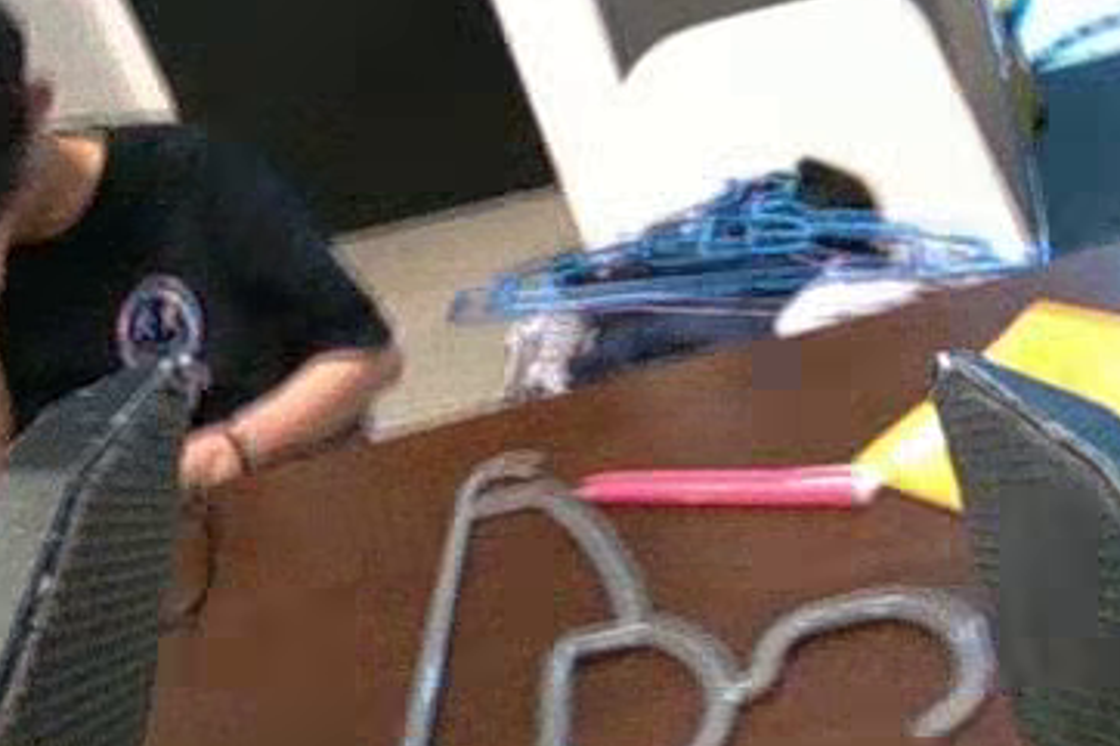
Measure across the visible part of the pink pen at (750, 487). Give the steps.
True span ≈ 13.5 cm
Edges: (577, 487), (880, 487)
Span in pixels = 880 - 577 = 303 px
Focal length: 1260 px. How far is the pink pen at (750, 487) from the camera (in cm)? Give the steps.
Distance from the camera = focal length × true span / span in pixels = 1260 × 13.5 / 303 = 56.1 cm
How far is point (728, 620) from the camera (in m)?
0.460
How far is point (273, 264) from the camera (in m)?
1.122
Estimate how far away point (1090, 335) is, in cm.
52.3
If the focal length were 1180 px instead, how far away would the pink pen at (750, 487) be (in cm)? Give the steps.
Distance from the camera = focal length × true span / span in pixels = 1180 × 13.5 / 303 = 52.6 cm
